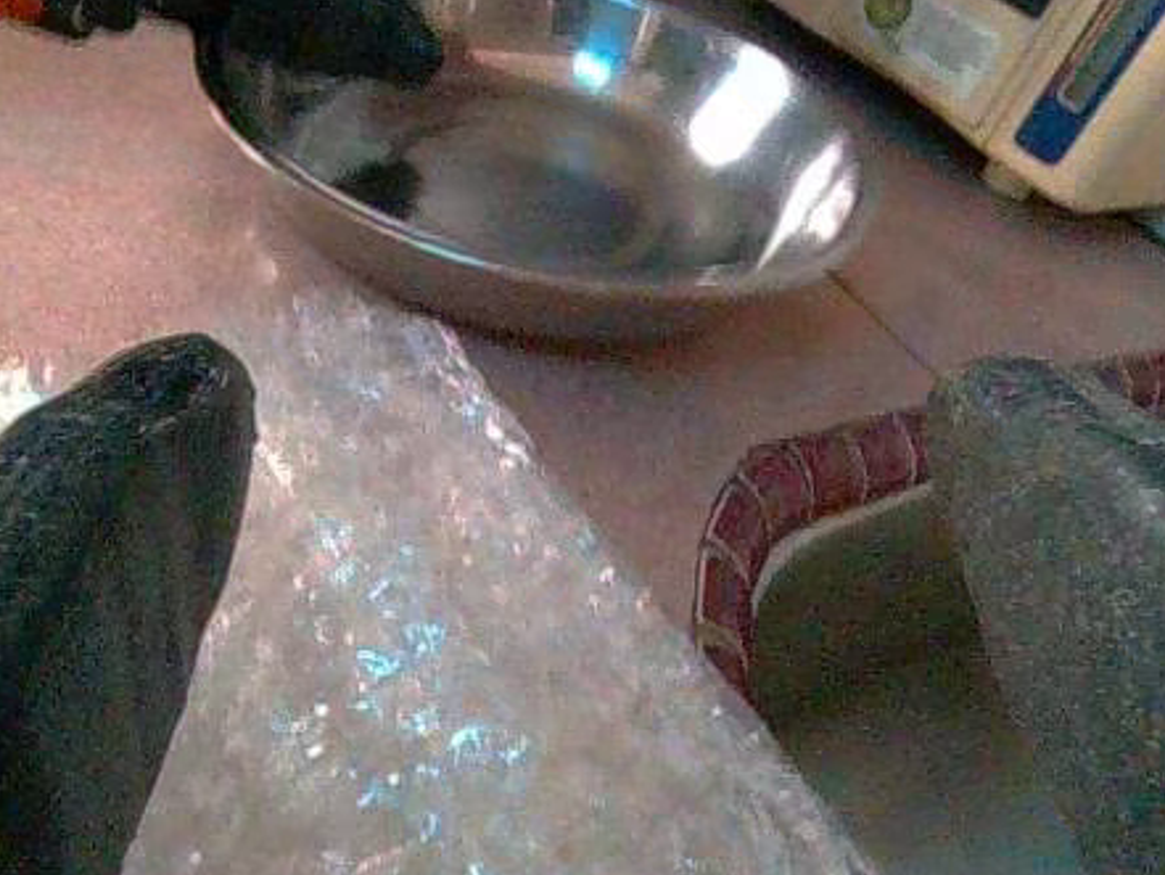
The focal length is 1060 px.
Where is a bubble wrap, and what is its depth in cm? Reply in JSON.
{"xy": [453, 757], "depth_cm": 11.7}
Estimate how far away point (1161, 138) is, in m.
0.350
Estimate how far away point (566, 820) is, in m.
0.114
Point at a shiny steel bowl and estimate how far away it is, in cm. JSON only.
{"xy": [611, 170], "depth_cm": 30.6}
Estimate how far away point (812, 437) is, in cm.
24.9
